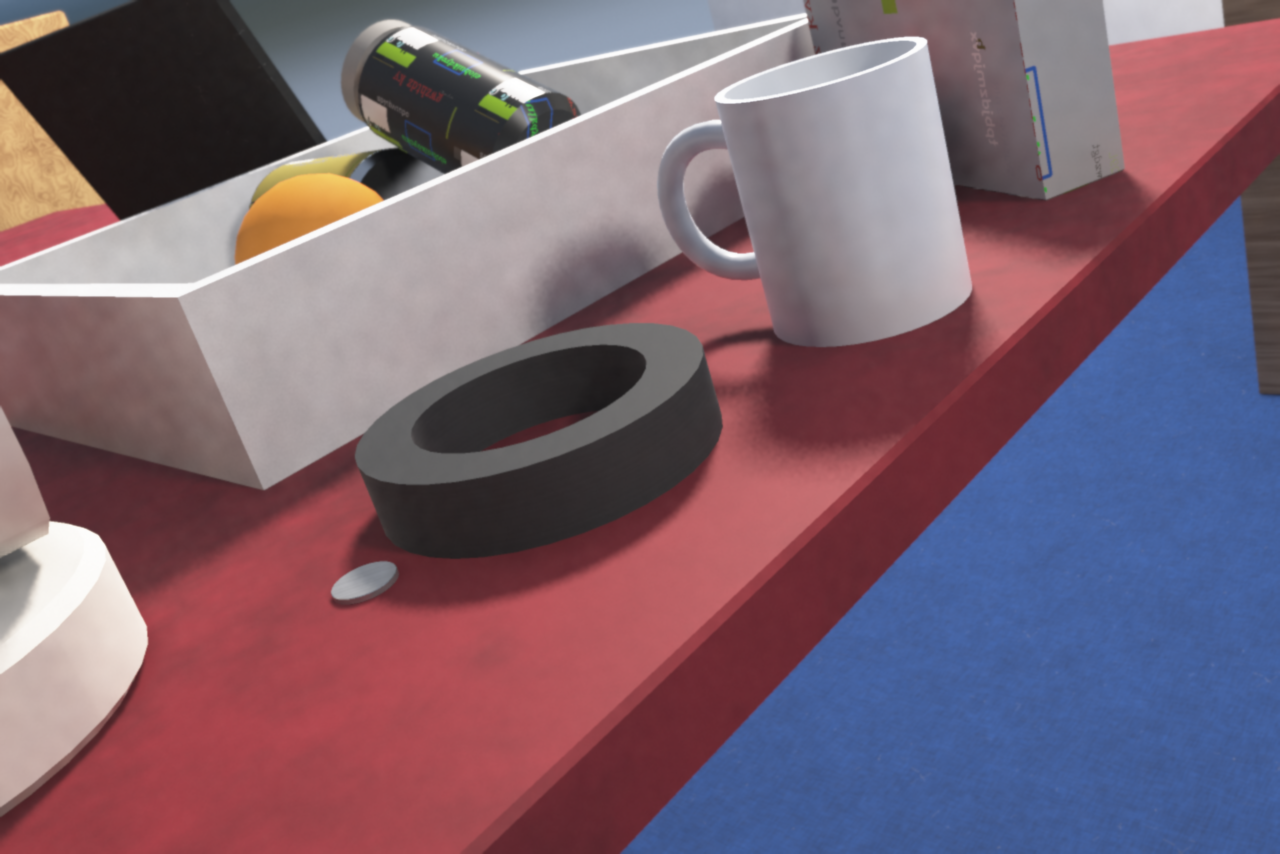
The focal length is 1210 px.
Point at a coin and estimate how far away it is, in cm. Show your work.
Location: (364, 583)
Endpoints: (333, 598), (396, 567)
Size in pixels = sqrt((396 - 333)**2 + (598 - 567)**2) = 70 px
True size ~ 1.9 cm
Distance = focal length * true size / size in pixels = 1210 * 1.9 / 70 = 32.8 cm
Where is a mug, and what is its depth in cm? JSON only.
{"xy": [834, 194], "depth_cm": 38.3}
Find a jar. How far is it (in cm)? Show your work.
Location: (443, 96)
Endpoints: (425, 162), (478, 53)
Size in pixels = sqrt((478 - 425)**2 + (162 - 53)**2) = 121 px
True size ~ 5.8 cm
Distance = focal length * true size / size in pixels = 1210 * 5.8 / 121 = 58.0 cm
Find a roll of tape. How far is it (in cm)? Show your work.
Location: (552, 467)
Endpoints: (371, 499), (713, 385)
Size in pixels = sqrt((713 - 371)**2 + (499 - 385)**2) = 360 px
True size ~ 10.5 cm
Distance = focal length * true size / size in pixels = 1210 * 10.5 / 360 = 35.3 cm
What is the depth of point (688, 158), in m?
0.436
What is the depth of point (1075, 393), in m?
2.023
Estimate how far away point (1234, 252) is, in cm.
238.5
